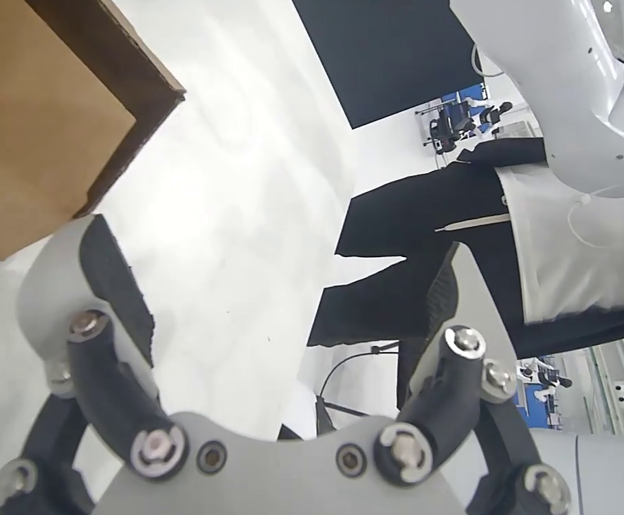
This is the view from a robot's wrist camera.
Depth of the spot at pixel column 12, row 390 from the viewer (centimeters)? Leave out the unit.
13.3
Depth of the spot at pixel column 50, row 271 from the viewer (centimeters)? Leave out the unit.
7.6
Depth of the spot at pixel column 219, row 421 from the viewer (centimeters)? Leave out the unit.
23.0
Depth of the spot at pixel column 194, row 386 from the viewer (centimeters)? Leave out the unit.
21.8
